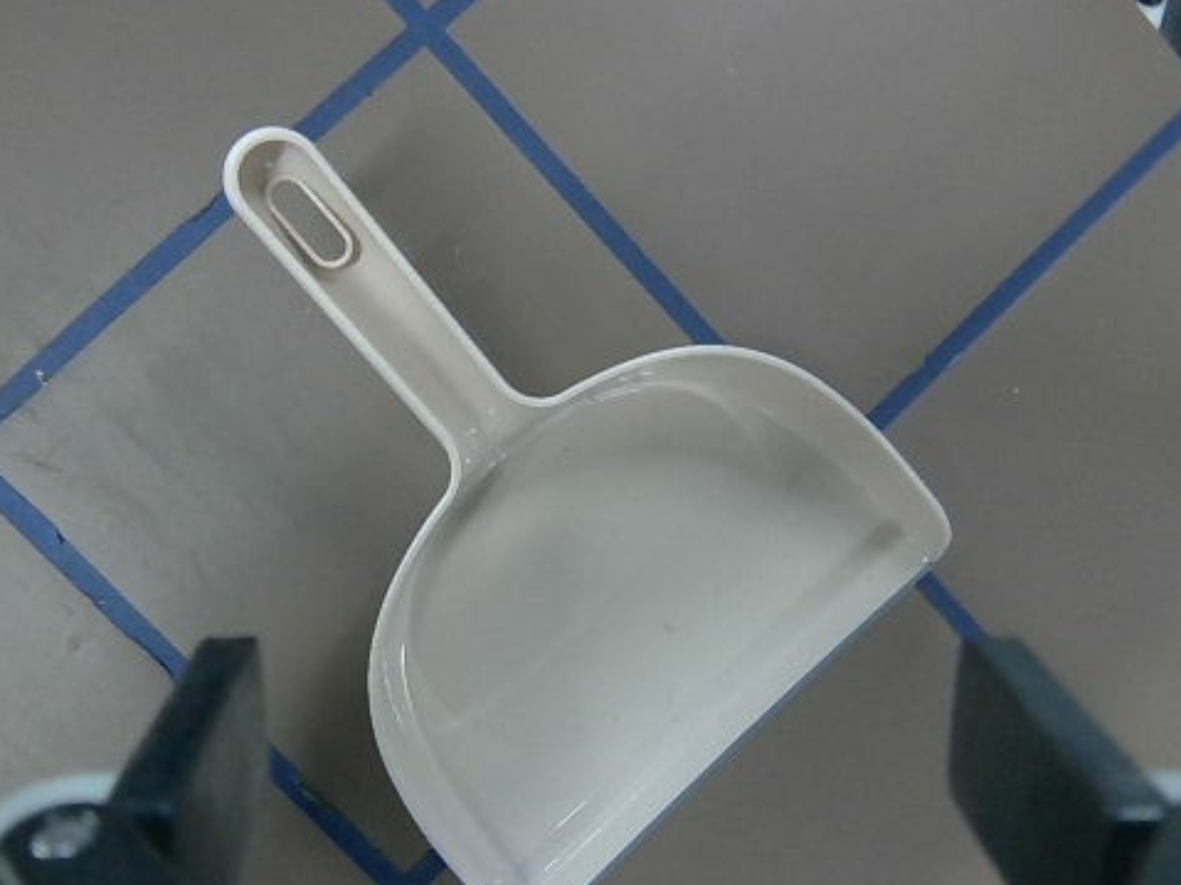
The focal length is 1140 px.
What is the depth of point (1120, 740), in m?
0.474
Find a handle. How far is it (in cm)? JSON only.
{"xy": [284, 186], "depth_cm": 44.1}
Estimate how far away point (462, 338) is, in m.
0.441
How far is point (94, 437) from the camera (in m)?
0.423
